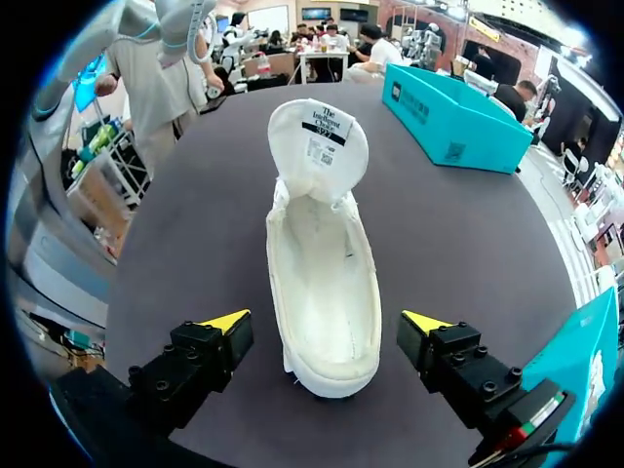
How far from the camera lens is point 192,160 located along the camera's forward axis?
14.88 inches

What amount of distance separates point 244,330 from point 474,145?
471 mm

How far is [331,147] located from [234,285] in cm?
19.3

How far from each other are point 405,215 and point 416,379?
0.727 feet

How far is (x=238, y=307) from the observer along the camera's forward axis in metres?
0.216

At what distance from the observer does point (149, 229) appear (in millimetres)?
276

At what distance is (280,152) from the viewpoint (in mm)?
144

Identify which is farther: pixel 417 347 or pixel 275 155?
pixel 275 155

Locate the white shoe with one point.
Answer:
(322, 283)

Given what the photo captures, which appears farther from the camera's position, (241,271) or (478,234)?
(478,234)

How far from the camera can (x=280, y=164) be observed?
0.152m

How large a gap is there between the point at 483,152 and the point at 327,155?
1.318 ft

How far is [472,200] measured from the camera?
308mm

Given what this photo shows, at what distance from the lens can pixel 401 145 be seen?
1.273ft

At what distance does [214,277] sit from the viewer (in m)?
0.235

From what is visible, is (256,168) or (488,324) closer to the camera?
(488,324)

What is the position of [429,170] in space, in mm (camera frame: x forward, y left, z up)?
(346, -200, 135)

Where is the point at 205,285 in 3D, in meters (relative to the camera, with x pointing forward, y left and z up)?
(0.228, 0.156, -0.059)
